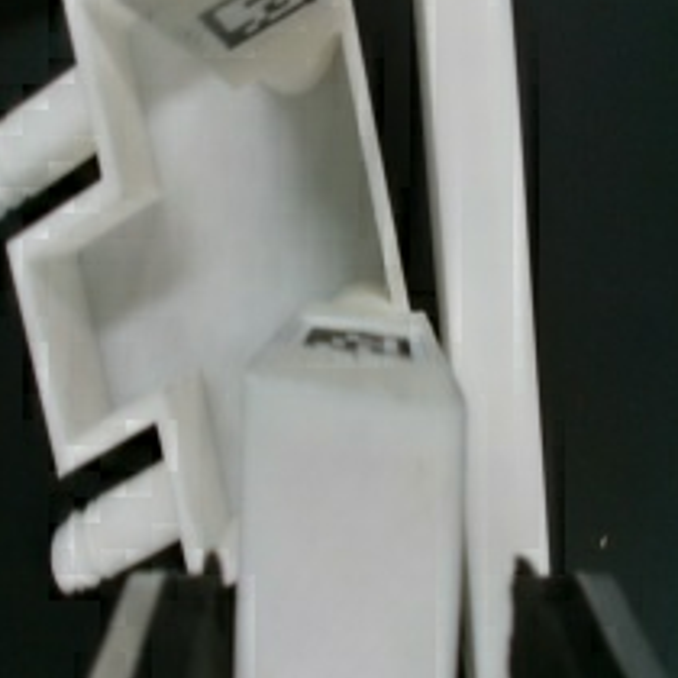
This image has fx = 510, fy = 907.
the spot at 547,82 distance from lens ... 5.9 in
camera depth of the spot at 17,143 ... 5.8 in
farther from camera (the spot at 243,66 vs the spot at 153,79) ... the spot at 153,79
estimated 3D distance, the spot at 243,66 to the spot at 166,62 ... 2.0 in
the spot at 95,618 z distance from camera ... 7.0 in
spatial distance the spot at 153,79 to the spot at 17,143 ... 1.6 in
